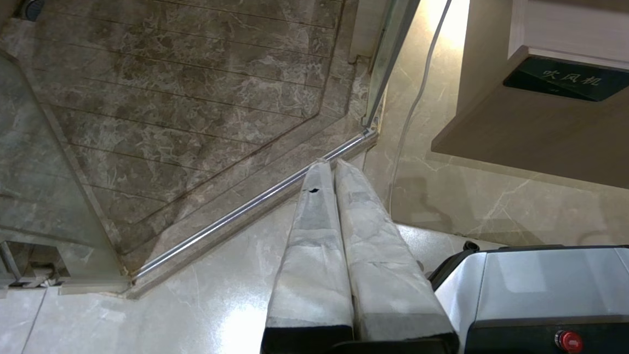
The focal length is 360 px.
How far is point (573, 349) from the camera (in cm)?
40.9
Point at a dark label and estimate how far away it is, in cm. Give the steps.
Position in the image: (572, 78)
Opposite edges: (513, 70), (624, 88)
Span in pixels = sqrt((624 - 513)^2 + (88 - 70)^2) = 112 px
Physical span ≈ 9.5 cm
Depth = focal length * physical span / span in pixels = 360 * 9.5 / 112 = 30.5 cm
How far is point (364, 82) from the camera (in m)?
0.73
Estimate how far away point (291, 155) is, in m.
0.69
